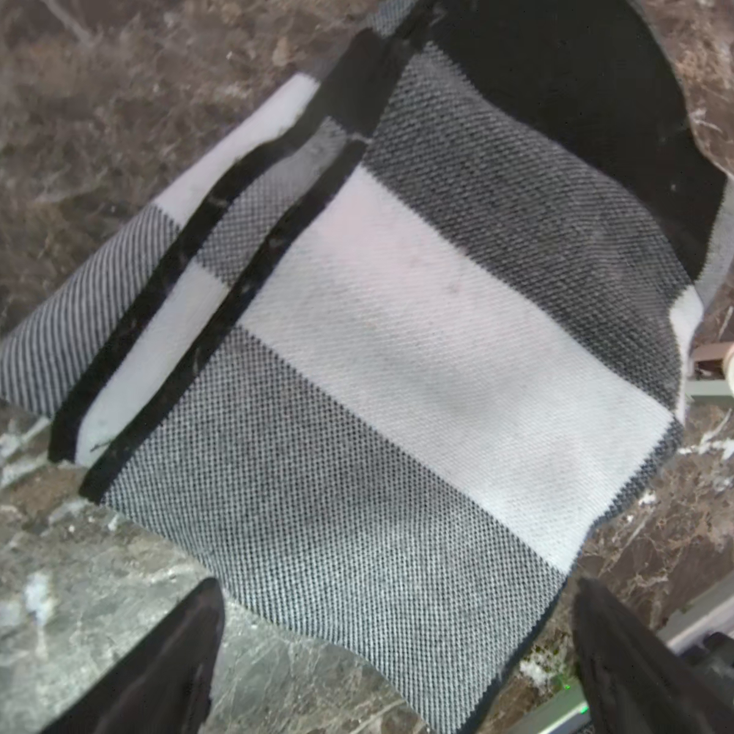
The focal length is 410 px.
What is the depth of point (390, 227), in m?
0.153
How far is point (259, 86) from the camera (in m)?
0.174
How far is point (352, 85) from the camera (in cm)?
15.4
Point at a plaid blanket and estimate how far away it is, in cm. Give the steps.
Location: (354, 370)
Endpoints: (215, 146), (658, 467)
Size in pixels = sqrt((658 - 215)^2 + (467 - 146)^2) = 547 px
Actual size: about 20.3 cm
Depth = focal length * actual size / size in pixels = 410 * 20.3 / 547 = 15.2 cm
